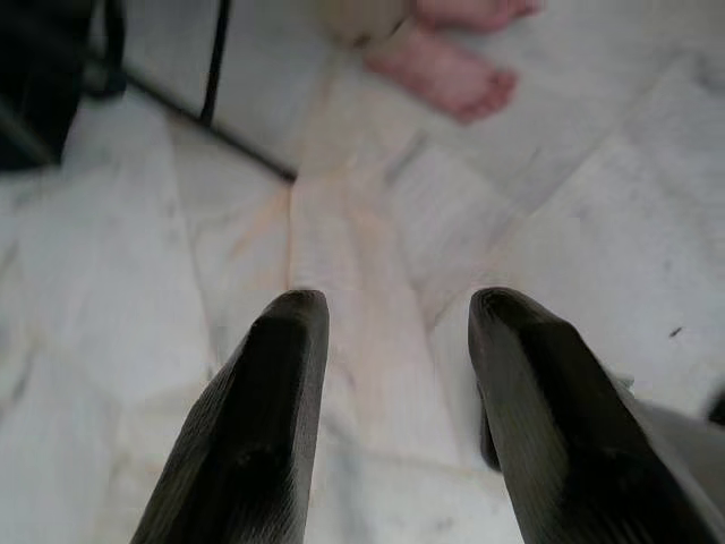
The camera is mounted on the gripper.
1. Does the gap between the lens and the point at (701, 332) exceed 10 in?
yes
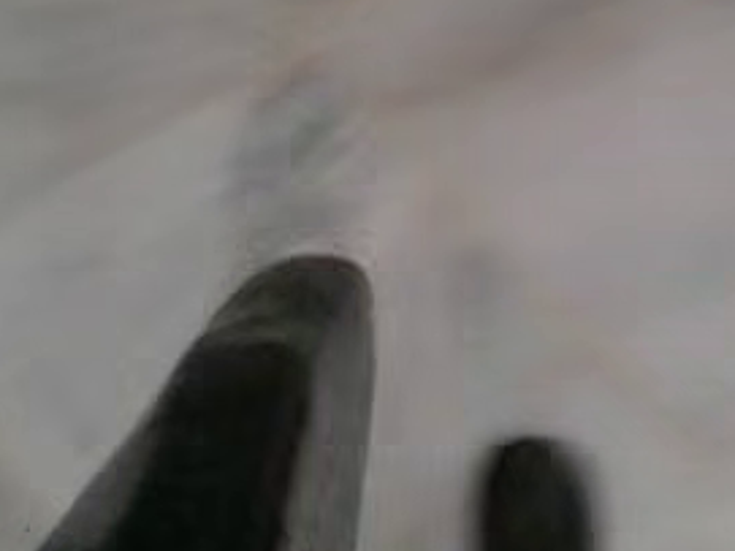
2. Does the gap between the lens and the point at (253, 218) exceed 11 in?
yes
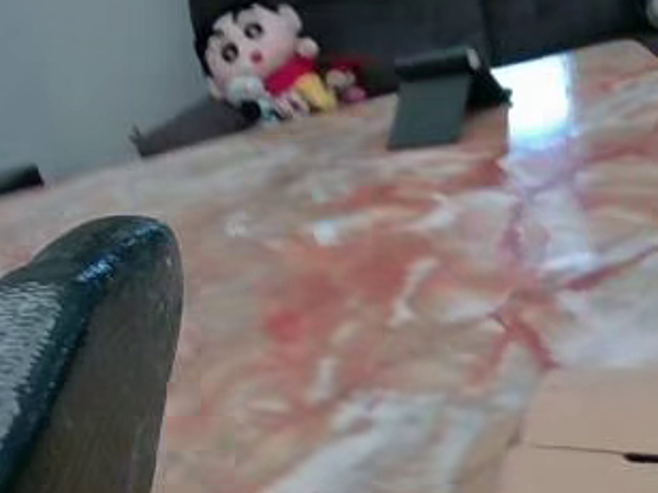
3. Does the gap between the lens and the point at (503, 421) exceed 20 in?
no
